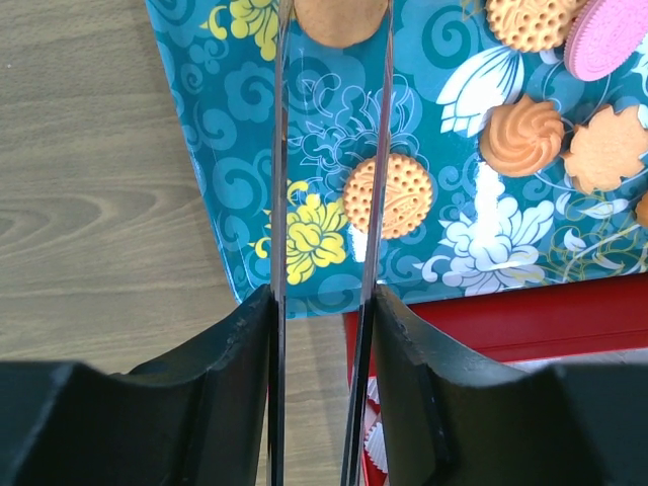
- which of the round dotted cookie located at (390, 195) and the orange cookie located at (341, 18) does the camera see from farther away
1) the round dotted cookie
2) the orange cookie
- 1
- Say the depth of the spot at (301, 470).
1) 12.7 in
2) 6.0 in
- 1
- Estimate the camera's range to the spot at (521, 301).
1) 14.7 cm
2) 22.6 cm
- 2
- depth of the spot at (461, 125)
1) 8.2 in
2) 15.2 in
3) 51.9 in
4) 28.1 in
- 1
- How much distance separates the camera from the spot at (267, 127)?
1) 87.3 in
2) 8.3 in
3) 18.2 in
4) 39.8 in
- 2
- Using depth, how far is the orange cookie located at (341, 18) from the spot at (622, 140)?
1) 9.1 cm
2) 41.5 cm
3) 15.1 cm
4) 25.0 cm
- 3
